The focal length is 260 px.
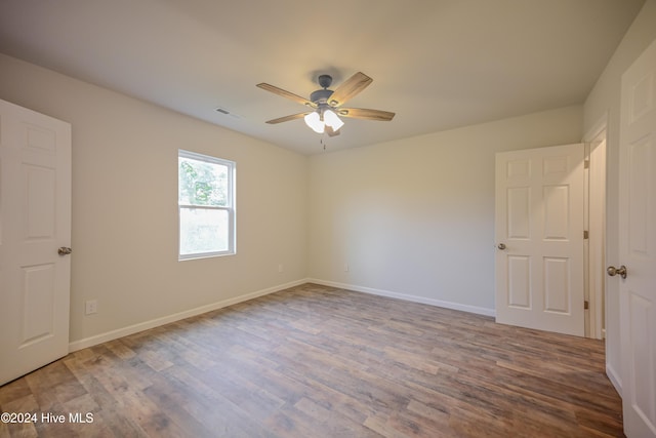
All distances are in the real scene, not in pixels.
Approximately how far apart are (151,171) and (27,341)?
181 centimetres

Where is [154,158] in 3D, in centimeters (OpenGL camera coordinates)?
(-201, 70, -306)

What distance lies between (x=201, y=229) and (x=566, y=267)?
4.43 meters

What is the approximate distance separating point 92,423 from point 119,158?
7.70 feet

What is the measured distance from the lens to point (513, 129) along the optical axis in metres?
3.33

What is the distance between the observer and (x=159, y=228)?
311 centimetres

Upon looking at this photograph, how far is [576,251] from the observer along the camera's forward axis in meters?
2.85

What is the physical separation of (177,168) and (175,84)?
1.05 meters

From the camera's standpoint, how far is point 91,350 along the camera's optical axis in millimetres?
2484

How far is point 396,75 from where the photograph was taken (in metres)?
2.38

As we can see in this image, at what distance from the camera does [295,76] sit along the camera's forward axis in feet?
7.77

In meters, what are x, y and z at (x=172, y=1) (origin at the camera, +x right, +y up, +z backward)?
(-0.94, 1.31, -1.59)

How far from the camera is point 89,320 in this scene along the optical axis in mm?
2570

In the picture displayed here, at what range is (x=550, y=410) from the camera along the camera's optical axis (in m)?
1.72

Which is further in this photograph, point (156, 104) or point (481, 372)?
point (156, 104)

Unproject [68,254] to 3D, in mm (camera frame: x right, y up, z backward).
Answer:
(-2307, -318, -2346)

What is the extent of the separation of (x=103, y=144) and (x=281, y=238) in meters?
2.75

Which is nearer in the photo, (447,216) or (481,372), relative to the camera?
(481,372)

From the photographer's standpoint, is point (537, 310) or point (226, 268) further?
point (226, 268)

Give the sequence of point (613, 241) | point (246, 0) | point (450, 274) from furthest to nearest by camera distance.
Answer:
point (450, 274), point (613, 241), point (246, 0)

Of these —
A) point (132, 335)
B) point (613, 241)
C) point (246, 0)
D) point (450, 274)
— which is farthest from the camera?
point (450, 274)

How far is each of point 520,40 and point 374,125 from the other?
184 cm

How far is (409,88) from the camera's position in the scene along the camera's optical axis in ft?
8.57
